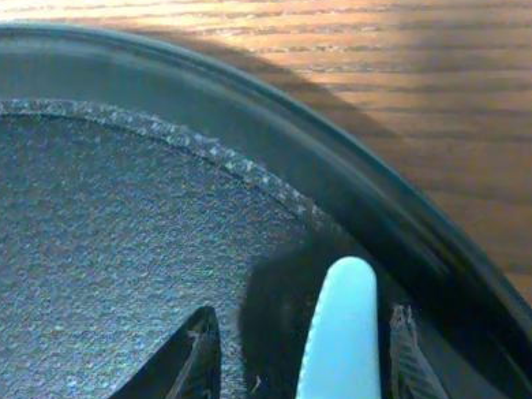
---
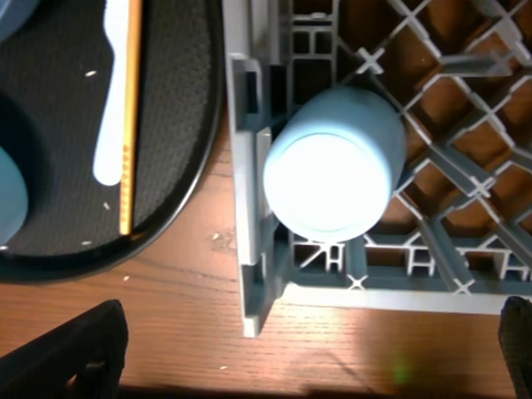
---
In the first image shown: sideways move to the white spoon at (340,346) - Right 7 mm
